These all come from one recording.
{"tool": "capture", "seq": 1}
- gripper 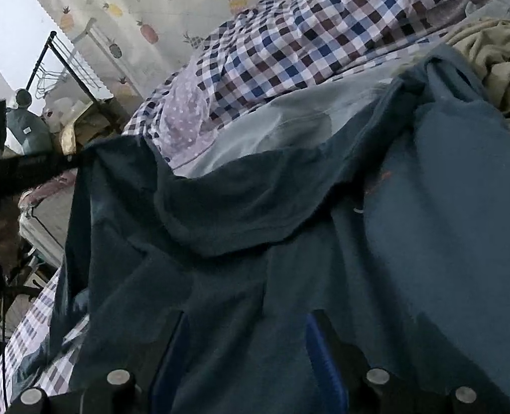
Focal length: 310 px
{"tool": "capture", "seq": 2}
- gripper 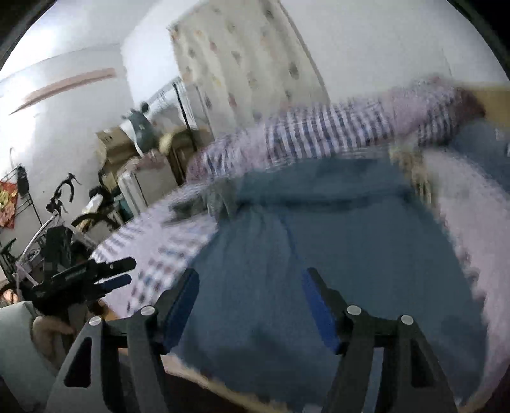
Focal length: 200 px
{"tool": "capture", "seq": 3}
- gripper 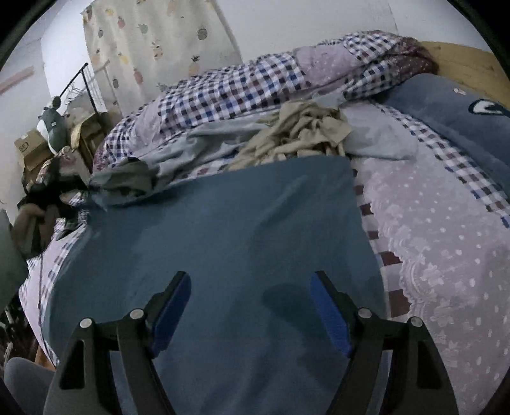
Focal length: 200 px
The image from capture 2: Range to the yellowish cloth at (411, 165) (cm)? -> Around 38.7 centimetres
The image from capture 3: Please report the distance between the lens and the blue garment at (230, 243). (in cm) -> Around 20.0 centimetres
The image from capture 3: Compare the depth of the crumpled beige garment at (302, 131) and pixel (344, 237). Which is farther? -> The crumpled beige garment at (302, 131)
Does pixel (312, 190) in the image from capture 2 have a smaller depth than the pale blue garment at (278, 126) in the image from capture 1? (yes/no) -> No
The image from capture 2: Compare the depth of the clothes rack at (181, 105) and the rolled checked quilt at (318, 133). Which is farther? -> The clothes rack
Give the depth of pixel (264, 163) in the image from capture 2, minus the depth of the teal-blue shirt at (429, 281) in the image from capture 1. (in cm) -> 85.5 centimetres
